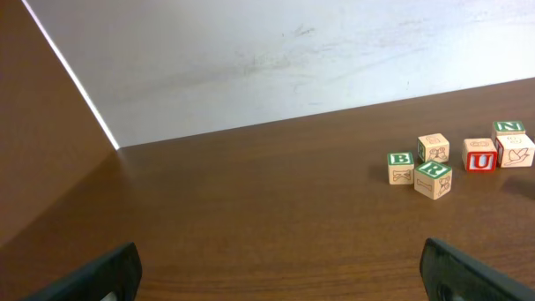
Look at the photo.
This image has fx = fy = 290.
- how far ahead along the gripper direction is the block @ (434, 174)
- 21.5 centimeters
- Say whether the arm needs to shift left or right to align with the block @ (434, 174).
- right
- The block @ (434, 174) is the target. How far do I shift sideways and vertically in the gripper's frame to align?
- right: 17.4 centimeters, down: 9.3 centimeters
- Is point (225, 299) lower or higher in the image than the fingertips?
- lower
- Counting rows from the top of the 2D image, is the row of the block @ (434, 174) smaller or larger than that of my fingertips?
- smaller
